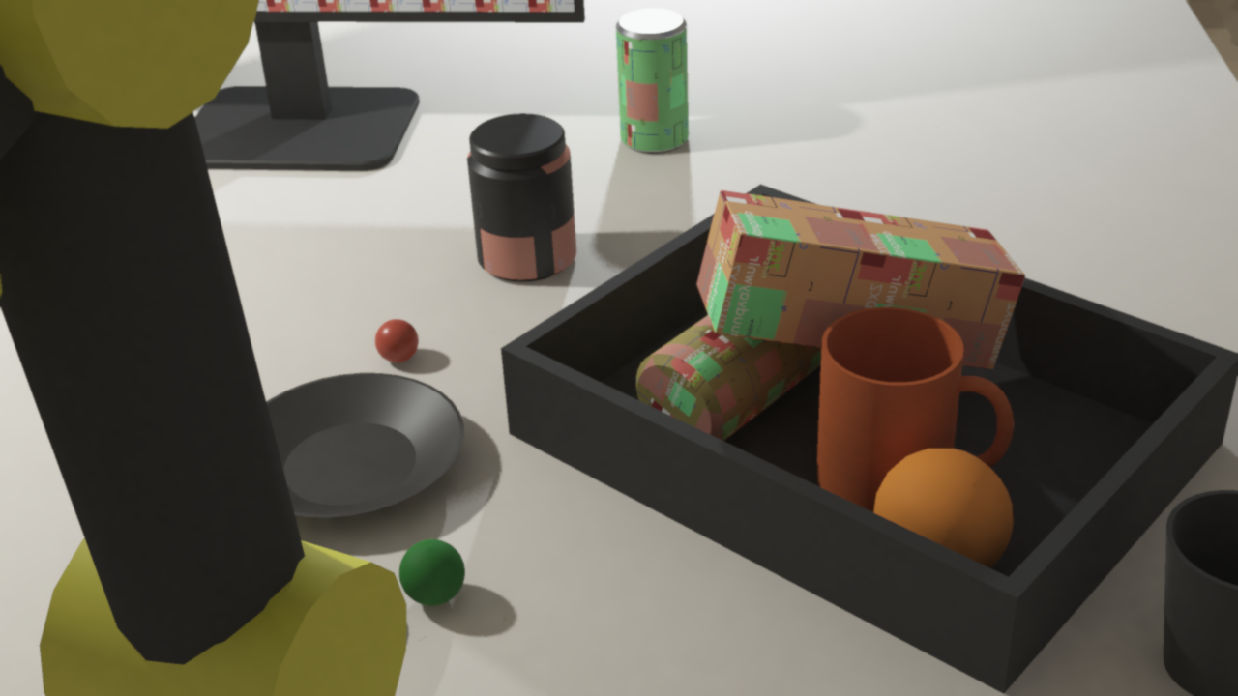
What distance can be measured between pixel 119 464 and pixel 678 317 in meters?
0.694

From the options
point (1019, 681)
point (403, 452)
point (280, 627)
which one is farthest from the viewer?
point (403, 452)

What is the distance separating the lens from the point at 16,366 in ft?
4.009

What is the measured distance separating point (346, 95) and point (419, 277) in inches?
14.34

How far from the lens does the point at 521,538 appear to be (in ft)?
3.376

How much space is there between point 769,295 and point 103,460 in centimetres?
54.9

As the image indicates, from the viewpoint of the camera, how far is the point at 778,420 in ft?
3.676

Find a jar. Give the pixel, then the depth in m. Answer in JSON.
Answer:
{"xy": [521, 197], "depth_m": 1.245}

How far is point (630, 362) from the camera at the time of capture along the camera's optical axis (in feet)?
3.899

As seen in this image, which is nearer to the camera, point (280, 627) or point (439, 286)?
point (280, 627)

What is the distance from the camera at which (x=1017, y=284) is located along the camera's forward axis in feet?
3.438

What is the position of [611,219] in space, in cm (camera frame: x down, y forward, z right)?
(-11.3, 137.7, -0.6)

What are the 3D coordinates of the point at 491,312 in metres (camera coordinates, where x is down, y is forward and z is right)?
(-0.029, 1.259, -0.103)

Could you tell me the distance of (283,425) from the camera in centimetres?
112.2

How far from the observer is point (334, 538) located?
1.036 m

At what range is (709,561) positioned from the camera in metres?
1.004

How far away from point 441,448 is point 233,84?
2.357ft

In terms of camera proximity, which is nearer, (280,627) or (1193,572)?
(280,627)
